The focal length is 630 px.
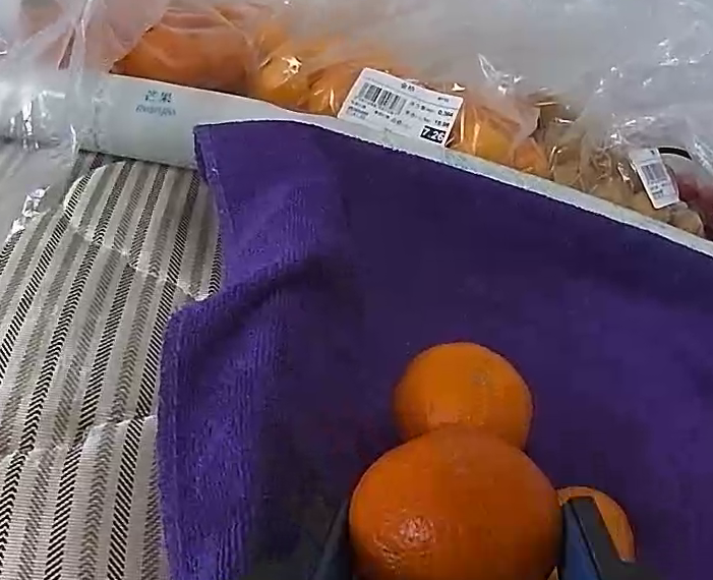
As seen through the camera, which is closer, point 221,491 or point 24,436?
point 221,491

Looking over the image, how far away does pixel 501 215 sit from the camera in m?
0.255

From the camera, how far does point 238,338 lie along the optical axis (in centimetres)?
15.2

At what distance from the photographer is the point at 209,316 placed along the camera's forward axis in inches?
5.96

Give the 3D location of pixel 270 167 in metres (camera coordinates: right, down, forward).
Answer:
(-0.031, -0.042, 0.214)

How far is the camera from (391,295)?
0.226 m

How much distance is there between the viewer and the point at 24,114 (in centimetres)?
22.4

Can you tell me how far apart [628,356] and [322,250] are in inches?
5.60

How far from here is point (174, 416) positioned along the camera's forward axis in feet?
0.450

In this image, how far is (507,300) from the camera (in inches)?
9.67

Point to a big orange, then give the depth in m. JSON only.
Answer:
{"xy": [454, 527], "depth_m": 0.097}

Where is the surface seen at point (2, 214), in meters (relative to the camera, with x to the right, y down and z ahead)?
(-0.137, -0.031, 0.212)

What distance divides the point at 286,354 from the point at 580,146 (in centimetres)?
25.0

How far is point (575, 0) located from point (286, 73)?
0.598ft

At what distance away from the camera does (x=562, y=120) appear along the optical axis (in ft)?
1.135

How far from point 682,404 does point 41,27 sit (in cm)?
29.2

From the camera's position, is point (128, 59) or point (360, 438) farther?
point (128, 59)

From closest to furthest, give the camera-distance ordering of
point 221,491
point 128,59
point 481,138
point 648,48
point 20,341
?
point 221,491, point 20,341, point 128,59, point 481,138, point 648,48
